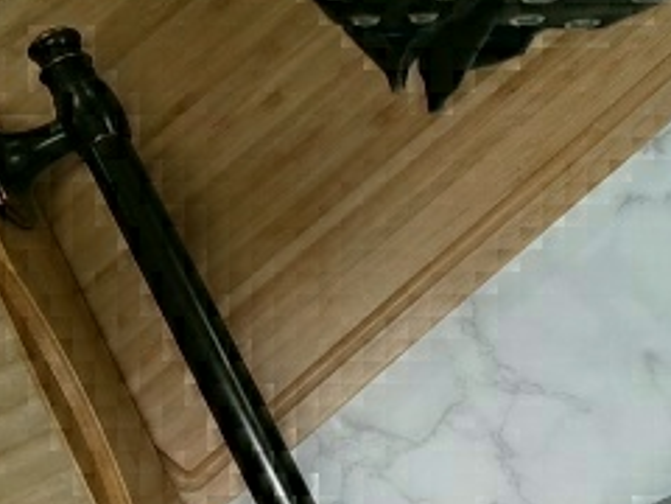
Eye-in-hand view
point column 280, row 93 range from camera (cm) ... 44.0
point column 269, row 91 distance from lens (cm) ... 44.0
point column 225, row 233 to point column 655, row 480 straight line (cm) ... 24.1
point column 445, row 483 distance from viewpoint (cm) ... 43.4
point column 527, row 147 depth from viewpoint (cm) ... 44.4
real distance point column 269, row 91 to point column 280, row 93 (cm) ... 0.6
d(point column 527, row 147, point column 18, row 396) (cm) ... 27.8
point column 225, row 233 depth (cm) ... 43.0
